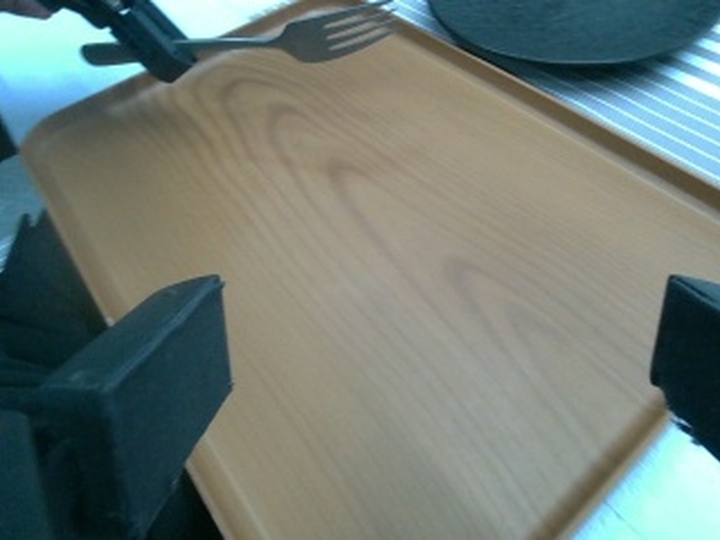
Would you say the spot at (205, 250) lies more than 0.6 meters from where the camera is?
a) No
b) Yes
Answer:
a)
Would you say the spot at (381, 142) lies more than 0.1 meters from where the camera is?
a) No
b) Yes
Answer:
b)
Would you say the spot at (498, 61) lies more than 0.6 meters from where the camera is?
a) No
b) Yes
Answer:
a)
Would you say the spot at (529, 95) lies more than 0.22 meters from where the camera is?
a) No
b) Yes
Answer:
b)
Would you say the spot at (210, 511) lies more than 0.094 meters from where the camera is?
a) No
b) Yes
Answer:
b)
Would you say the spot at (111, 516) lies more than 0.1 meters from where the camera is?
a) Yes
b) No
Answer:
b)
